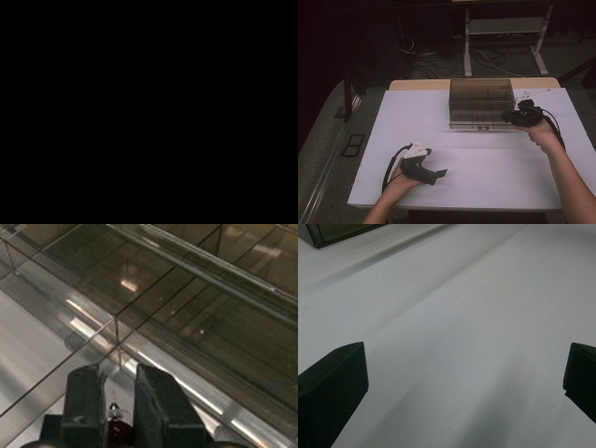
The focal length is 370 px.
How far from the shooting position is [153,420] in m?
0.080

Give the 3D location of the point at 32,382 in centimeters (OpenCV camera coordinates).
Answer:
(-7.1, 2.9, 21.6)

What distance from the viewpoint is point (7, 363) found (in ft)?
0.736

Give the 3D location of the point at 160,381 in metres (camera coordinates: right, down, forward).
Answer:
(0.003, 0.012, 0.094)

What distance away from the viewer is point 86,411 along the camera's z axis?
0.079 meters

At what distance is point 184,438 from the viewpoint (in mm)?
73

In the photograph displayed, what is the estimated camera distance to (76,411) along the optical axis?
7.9 centimetres

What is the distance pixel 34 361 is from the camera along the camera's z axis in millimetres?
226

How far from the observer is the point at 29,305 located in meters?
0.246

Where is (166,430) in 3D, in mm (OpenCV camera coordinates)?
(3, 19, 73)

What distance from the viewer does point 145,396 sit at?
3.55 inches

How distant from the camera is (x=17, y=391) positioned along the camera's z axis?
211mm
